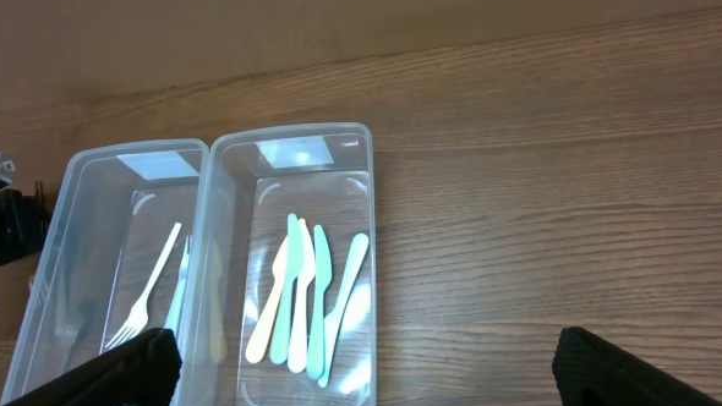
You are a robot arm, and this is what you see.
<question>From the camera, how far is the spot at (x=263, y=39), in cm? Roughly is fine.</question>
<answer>Around 55 centimetres</answer>
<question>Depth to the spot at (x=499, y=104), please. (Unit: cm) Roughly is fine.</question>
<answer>Around 52 centimetres</answer>
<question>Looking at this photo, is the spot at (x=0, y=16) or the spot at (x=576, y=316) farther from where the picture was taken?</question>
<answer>The spot at (x=0, y=16)</answer>
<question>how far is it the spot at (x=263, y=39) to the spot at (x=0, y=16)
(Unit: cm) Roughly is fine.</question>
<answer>Around 32 centimetres</answer>
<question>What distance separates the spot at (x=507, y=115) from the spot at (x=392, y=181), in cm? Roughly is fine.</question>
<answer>Around 17 centimetres</answer>
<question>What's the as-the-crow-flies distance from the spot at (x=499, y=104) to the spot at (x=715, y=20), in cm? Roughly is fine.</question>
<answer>Around 30 centimetres</answer>
